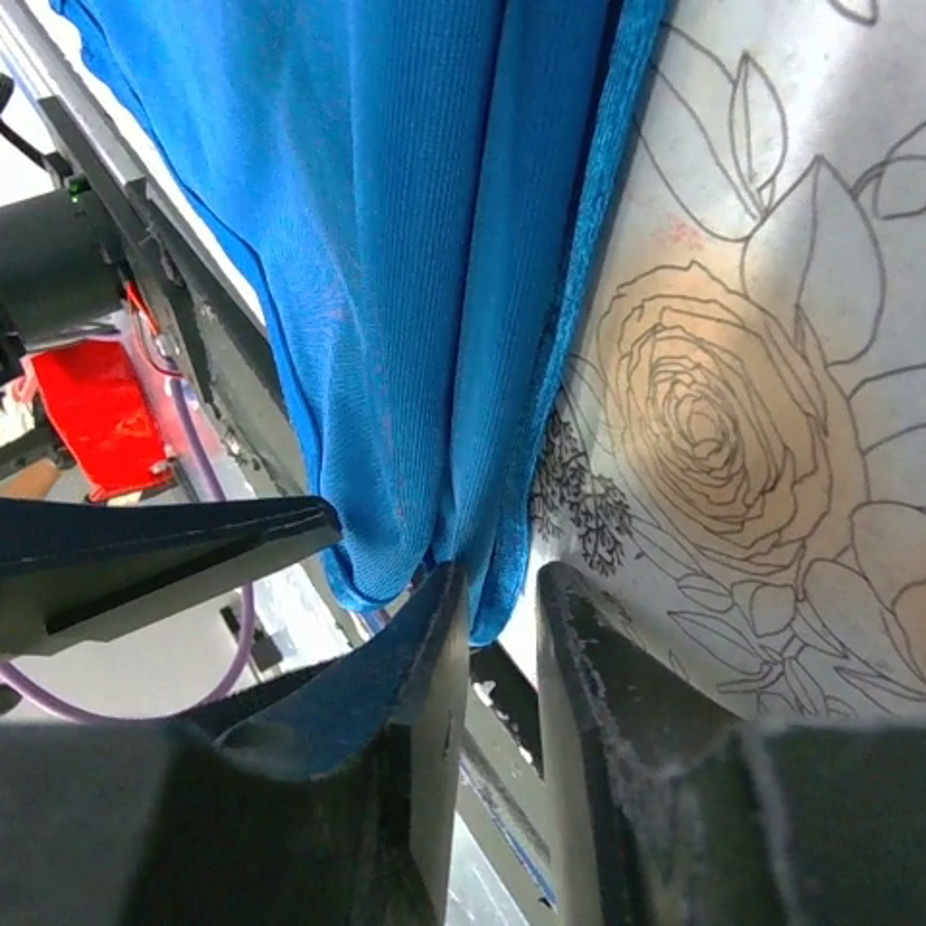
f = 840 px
Query: Straight-line distance, gripper fingertips to the blue cloth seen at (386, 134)?
Result: 0.077 m
